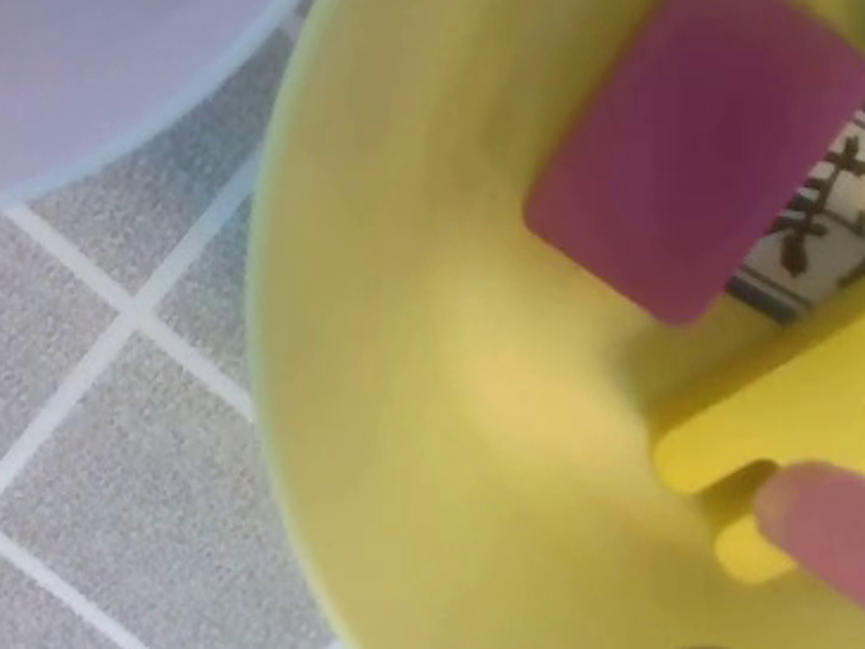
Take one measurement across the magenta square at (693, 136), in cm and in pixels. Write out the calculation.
Real size: about 2.3 cm
Edges: (606, 76), (785, 201)
Apparent size = sqrt((785 - 606)^2 + (201 - 76)^2) = 218 px
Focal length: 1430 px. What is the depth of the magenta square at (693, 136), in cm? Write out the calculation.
Depth = focal length * real size / apparent size = 1430 * 2.3 / 218 = 15.1 cm
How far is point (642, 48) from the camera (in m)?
0.15
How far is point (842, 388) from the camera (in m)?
0.16
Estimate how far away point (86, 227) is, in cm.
17.7
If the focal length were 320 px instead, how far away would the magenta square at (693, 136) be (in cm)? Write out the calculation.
Depth = focal length * real size / apparent size = 320 * 2.3 / 218 = 3.4 cm
